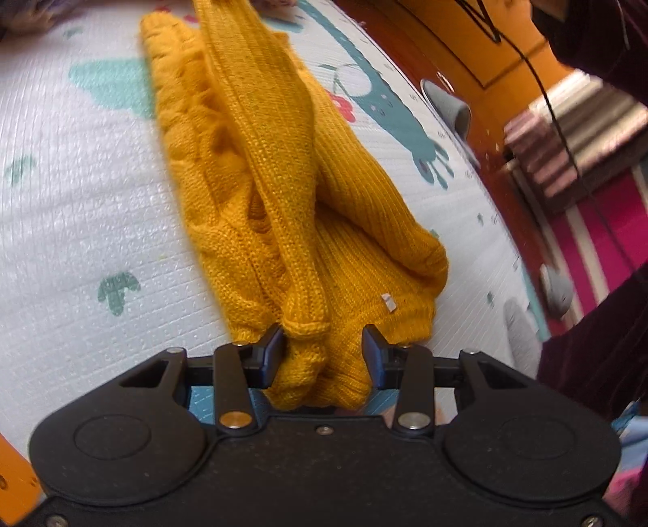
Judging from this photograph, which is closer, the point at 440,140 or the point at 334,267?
the point at 334,267

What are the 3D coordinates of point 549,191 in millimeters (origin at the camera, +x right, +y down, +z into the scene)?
(702, -233, 730)

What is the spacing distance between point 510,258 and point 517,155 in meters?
0.474

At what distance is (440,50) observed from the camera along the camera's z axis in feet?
3.372

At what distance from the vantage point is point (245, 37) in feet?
0.491

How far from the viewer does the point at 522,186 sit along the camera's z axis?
0.896 metres

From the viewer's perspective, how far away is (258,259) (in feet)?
0.551

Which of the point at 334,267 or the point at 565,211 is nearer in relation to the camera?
the point at 334,267

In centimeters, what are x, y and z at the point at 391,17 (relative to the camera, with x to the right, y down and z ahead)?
(32.9, -124.2, 109.7)

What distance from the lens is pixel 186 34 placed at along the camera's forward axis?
7.97 inches

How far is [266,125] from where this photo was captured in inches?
6.18

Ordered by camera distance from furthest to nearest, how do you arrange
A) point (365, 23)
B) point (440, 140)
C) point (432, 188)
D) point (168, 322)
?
1. point (365, 23)
2. point (440, 140)
3. point (432, 188)
4. point (168, 322)

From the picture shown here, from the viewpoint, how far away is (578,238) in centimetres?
81.4

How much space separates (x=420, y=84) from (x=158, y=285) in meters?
0.786

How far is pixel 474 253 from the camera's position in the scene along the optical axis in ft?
1.291

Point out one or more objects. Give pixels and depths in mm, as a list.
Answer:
- sweater (283, 194): 160 mm

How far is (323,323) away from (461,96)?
1.269m

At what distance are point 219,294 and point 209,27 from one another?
0.586ft
